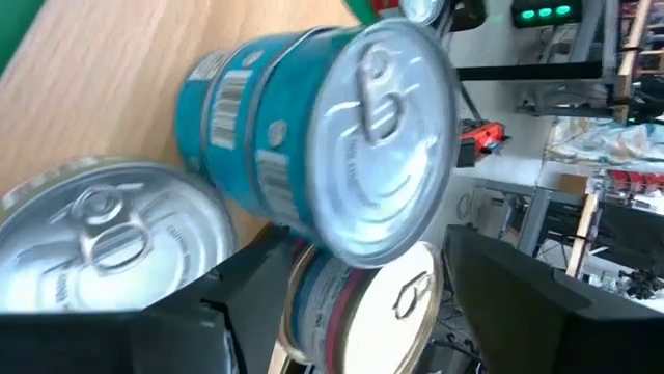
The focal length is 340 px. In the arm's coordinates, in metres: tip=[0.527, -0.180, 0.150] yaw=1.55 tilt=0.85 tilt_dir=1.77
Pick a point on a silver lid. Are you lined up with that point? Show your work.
Silver lid: pixel (384, 135)
Where the gripper would land if lowered straight down: (348, 238)
Offset right in the picture ≈ 0.016 m
Offset up in the picture ≈ 0.034 m
Picture right, in the arm's axes = (cos(yaw), sin(yaw)) = (cos(1.55), sin(1.55)) = (0.021, 1.000)
Picture up, in the arm's axes = (-sin(yaw), cos(yaw)) = (-1.000, 0.021)
Move = offset right · picture right + offset up · picture up = 0.016 · (0.021, 1.000) + 0.034 · (-1.000, 0.021) = (-0.034, 0.017) m
Goal = tip + move = (0.527, -0.180) + (-0.034, 0.017) = (0.493, -0.163) m
Distance to move = √((-0.034)² + 0.017²) = 0.038 m
Lined up (within 0.02 m)? 0.038 ≥ 0.02, so no
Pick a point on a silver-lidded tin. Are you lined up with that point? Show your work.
Silver-lidded tin: pixel (103, 239)
Where the gripper would land if lowered straight down: (348, 238)
Offset right in the picture ≈ -0.054 m
Offset up in the picture ≈ -0.001 m
Picture right, in the arm's axes = (cos(yaw), sin(yaw)) = (cos(1.55), sin(1.55)) = (0.021, 1.000)
Picture up, in the arm's axes = (-sin(yaw), cos(yaw)) = (-1.000, 0.021)
Move = offset right · picture right + offset up · picture up = -0.054 · (0.021, 1.000) + (-0.001) · (-1.000, 0.021) = (0.000, -0.054) m
Goal = tip + move = (0.527, -0.180) + (0.000, -0.054) = (0.527, -0.234) m
Distance to move = √(0.000² + (-0.054)²) = 0.054 m
Lined up (within 0.02 m)? 0.054 ≥ 0.02, so no
